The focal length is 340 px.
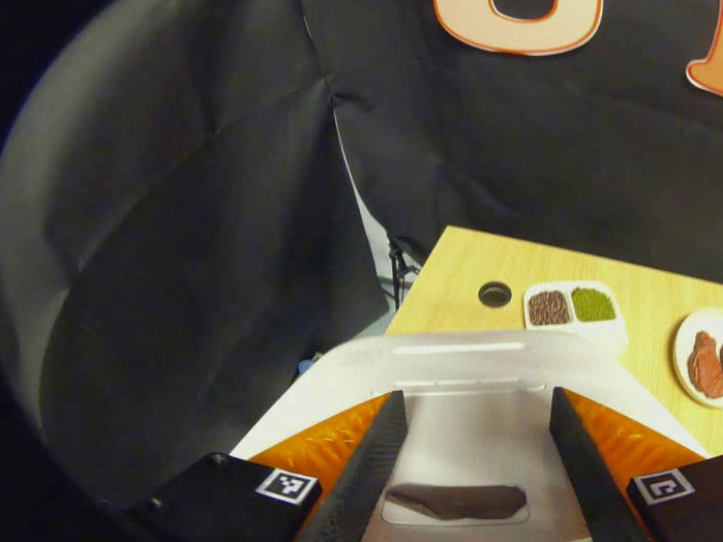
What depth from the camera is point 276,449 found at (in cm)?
10.4

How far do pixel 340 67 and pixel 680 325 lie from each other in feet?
3.081

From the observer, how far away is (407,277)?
144.9cm

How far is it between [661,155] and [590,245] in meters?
0.294

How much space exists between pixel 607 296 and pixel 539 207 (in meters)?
0.278

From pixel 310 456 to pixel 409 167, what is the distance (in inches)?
31.98

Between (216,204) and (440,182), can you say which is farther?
(440,182)

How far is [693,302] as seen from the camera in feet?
1.139

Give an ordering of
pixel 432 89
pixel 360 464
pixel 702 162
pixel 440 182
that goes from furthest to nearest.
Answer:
pixel 440 182, pixel 432 89, pixel 702 162, pixel 360 464

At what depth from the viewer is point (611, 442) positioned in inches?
2.99

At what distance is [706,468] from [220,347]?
2.573 feet

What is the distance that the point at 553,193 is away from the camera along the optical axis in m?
0.551

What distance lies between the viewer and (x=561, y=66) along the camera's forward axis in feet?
1.160

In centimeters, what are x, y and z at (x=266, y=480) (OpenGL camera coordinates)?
(-3.5, -6.7, -7.7)

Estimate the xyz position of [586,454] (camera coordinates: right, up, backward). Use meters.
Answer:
(0.068, -0.074, -0.076)

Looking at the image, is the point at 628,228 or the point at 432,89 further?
the point at 432,89

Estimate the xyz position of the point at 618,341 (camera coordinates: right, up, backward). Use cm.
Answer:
(35.5, -12.3, -35.5)

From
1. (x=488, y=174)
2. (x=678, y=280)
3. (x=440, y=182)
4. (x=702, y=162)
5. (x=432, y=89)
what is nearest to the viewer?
(x=702, y=162)

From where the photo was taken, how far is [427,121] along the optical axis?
2.123ft

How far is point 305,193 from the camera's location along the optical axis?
0.814 meters

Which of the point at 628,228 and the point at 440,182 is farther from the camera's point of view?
the point at 440,182

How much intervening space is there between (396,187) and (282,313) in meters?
0.498

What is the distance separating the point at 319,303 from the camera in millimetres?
1006
